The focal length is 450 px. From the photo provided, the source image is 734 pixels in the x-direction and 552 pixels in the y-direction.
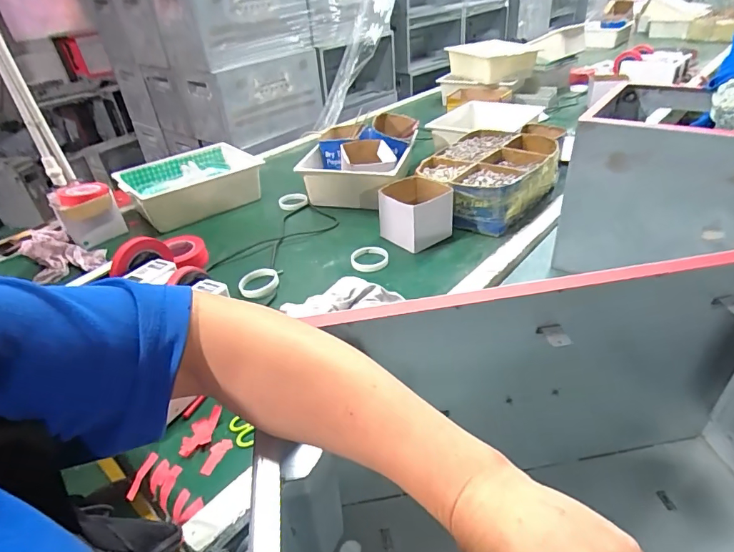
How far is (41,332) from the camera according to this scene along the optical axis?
233 mm

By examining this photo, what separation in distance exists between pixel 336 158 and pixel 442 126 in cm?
38.1

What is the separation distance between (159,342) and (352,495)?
39.3cm

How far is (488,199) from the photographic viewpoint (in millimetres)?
1008

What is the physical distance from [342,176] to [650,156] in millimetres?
703

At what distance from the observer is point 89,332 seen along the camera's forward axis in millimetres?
243

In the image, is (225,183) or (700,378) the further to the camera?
(225,183)

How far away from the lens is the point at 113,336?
9.73 inches

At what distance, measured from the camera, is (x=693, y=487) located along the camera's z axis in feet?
1.90

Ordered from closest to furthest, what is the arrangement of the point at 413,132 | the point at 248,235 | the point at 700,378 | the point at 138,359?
the point at 138,359 < the point at 700,378 < the point at 248,235 < the point at 413,132

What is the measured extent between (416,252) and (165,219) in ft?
2.26

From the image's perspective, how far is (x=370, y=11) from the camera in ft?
6.77

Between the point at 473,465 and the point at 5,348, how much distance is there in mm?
242

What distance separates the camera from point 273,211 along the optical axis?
1.26 m

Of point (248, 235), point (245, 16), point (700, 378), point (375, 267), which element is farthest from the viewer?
point (245, 16)

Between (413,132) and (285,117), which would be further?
(285,117)

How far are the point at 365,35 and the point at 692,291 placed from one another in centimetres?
206.0

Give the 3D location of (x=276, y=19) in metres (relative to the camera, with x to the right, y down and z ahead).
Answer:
(-0.358, -1.014, 1.775)

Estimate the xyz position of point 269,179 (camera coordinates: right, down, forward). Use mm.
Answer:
(-328, -323, 1509)

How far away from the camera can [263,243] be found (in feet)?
3.72

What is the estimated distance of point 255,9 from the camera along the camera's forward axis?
1683 mm

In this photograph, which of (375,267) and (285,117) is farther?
(285,117)

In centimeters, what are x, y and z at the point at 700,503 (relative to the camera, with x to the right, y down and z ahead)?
(42.4, 28.9, 56.9)
